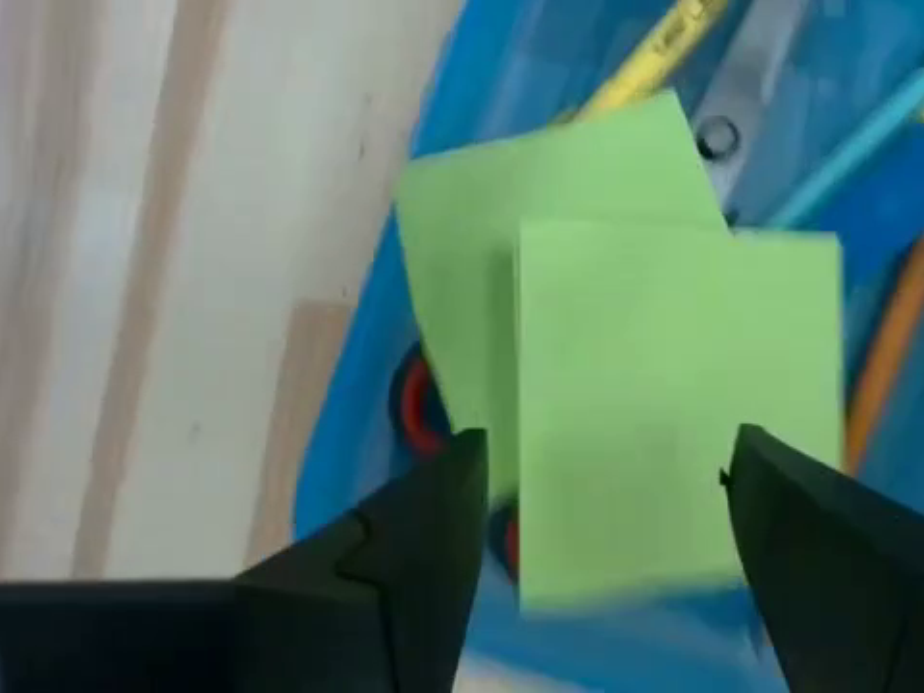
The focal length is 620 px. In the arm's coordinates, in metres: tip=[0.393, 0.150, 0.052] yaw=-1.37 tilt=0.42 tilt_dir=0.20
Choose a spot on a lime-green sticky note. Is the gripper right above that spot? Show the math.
Lime-green sticky note: pixel (682, 333)
Spot straight below the gripper: (602, 447)
Error right in the picture: about 0.017 m
Error up in the picture: about 0.022 m
Picture right, in the arm's axes = (cos(yaw), sin(yaw)) = (cos(-1.37), sin(-1.37)) = (0.199, -0.980)
Picture up, in the arm's axes = (-sin(yaw), cos(yaw)) = (0.980, 0.199)
Move = error right * picture right + error up * picture up = 0.017 * (0.199, -0.980) + 0.022 * (0.980, 0.199) = (0.025, -0.012) m
Target = tip + move = (0.393, 0.150) + (0.025, -0.012) = (0.418, 0.138) m
Distance to move = sqrt(0.025^2 + (-0.012)^2) = 0.028 m
Lined up (within 0.02 m)? 0.028 >= 0.02, so no
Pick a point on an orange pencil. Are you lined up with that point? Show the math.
Orange pencil: pixel (892, 343)
Spot straight below the gripper: (602, 447)
Error right in the picture: about 0.080 m
Error up in the picture: about 0.023 m
Picture right, in the arm's axes = (cos(yaw), sin(yaw)) = (cos(-1.37), sin(-1.37)) = (0.199, -0.980)
Picture up, in the arm's axes = (-sin(yaw), cos(yaw)) = (0.980, 0.199)
Move = error right * picture right + error up * picture up = 0.080 * (0.199, -0.980) + 0.023 * (0.980, 0.199) = (0.038, -0.074) m
Target = tip + move = (0.393, 0.150) + (0.038, -0.074) = (0.431, 0.076) m
Distance to move = sqrt(0.038^2 + (-0.074)^2) = 0.083 m
Lined up (within 0.02 m)? 0.083 >= 0.02, so no
